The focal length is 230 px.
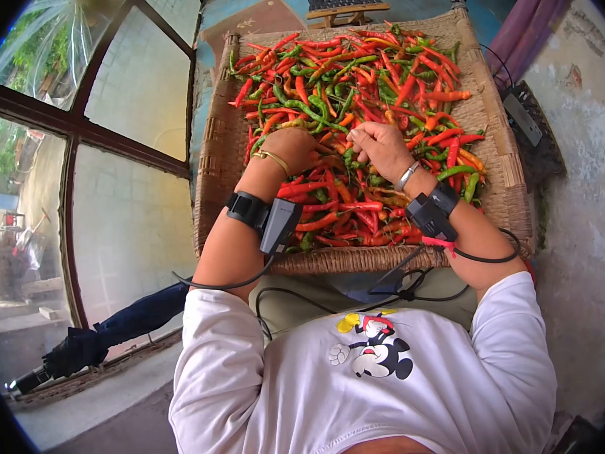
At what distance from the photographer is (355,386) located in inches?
7.46

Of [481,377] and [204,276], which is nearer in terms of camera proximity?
[481,377]

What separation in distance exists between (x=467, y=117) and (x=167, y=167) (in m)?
0.976

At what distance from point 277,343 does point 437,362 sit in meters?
0.211

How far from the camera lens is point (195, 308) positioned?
0.812ft

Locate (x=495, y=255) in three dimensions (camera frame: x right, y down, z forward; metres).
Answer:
(0.236, 0.037, 0.211)

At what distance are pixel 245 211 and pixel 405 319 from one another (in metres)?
0.251

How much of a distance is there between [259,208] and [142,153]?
2.210 feet

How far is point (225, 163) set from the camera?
0.410 meters

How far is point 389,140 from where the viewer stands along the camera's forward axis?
0.896 ft

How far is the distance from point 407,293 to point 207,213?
1.257 ft

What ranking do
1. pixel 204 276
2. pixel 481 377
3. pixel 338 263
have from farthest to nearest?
pixel 338 263, pixel 204 276, pixel 481 377

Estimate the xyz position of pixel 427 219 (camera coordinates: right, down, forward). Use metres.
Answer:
(0.139, -0.007, 0.233)

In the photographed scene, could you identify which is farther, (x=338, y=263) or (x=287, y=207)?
(x=338, y=263)

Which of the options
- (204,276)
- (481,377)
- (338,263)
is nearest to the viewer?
(481,377)

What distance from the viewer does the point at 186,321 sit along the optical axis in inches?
9.59

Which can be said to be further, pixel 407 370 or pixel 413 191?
pixel 413 191

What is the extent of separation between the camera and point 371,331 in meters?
0.265

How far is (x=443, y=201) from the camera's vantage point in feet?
0.830

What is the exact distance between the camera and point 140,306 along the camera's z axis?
449mm

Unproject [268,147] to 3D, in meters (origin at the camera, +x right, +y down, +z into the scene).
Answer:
(-0.048, -0.109, 0.305)

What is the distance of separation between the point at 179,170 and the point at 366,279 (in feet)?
2.734

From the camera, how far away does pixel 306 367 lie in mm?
223
